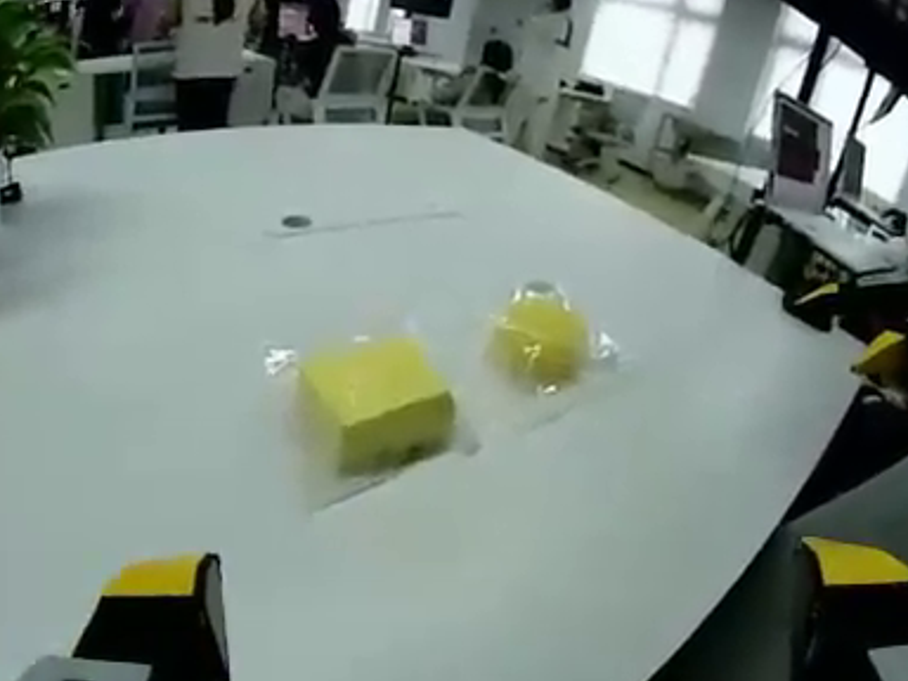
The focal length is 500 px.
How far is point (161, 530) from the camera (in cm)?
21.6
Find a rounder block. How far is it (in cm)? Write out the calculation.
Position in the image: (545, 339)
Endpoints: (493, 342), (587, 342)
Apparent span = 587 - 493 = 94 px
Actual span ≈ 8.1 cm
Depth = focal length * actual span / apparent span = 500 * 8.1 / 94 = 43.1 cm
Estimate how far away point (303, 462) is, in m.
0.292
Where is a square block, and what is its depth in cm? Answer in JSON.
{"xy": [374, 400], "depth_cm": 29.8}
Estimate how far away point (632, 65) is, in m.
4.881
